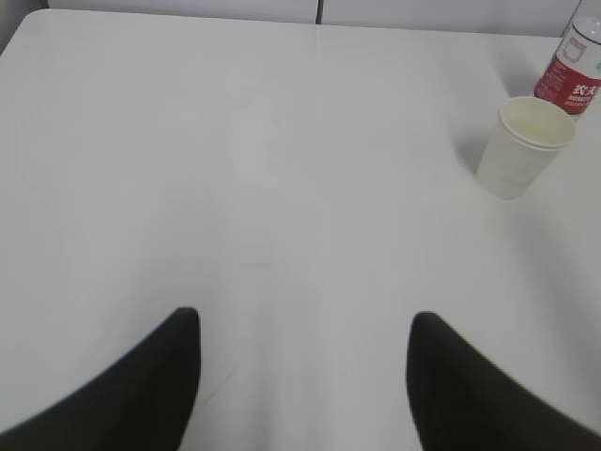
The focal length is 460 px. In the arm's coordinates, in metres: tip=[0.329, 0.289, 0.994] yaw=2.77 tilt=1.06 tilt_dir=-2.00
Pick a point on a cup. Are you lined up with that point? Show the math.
Cup: at (535, 129)
Spot straight below the gripper: below the image
Gap right in the image ≈ 0.232 m
Gap up in the image ≈ 0.284 m
Image right, in the arm's axes = (cos(yaw), sin(yaw)) = (cos(2.77), sin(2.77)) = (-0.932, 0.363)
Image up, in the arm's axes = (-sin(yaw), cos(yaw)) = (-0.363, -0.932)
Move = gap right × image right + gap up × image up = 0.232 × (-0.932, 0.363) + 0.284 × (-0.363, -0.932) = (-0.319, -0.180) m
Target = tip + move = (0.329, 0.289) + (-0.319, -0.180) = (0.010, 0.109) m
Length of the move = √((-0.319)² + (-0.180)²) = 0.366 m
Lined up (within 0.02 m)? 0.366 ≥ 0.02, so no
